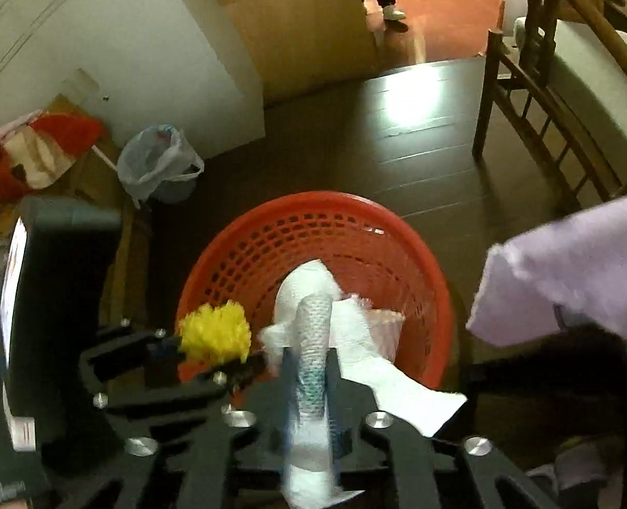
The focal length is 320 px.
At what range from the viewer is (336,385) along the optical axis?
95 mm

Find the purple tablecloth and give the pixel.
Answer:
(620,277)

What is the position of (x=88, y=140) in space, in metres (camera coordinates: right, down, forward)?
(-0.618, -0.329, 0.688)

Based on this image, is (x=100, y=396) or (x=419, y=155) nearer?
(x=100, y=396)

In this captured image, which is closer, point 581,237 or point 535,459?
point 581,237

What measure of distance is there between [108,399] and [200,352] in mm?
71

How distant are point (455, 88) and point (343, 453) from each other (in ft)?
4.418

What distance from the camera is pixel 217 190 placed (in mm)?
1079

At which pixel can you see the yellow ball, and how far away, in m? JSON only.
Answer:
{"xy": [215, 332], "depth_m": 0.167}

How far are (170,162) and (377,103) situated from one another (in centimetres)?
76.7

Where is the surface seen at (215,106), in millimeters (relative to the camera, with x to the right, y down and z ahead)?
(-322, -501, 960)

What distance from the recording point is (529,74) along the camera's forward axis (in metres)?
0.447

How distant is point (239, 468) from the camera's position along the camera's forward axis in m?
0.060

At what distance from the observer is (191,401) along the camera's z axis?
0.123 metres

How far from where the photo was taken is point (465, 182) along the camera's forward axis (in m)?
0.849

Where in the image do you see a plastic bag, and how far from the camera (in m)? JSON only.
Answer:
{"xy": [160, 163], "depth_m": 0.886}

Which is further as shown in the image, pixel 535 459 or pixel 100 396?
pixel 535 459

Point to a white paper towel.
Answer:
(311, 318)

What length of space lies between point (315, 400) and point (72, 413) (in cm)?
8.5

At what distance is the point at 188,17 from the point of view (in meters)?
0.647

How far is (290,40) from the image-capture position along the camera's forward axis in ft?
3.636
